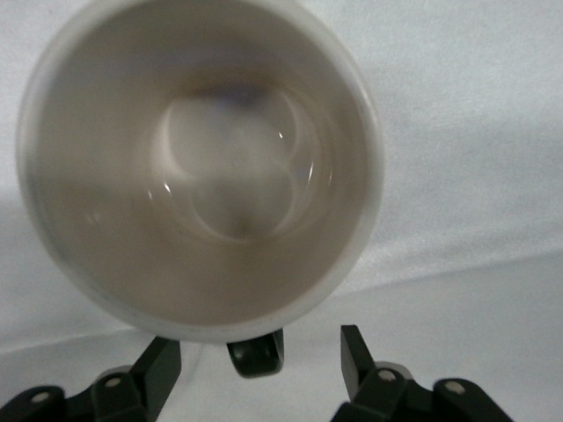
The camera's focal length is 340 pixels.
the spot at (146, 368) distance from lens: 11.8 centimeters
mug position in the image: (203, 167)
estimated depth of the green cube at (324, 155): not in this picture
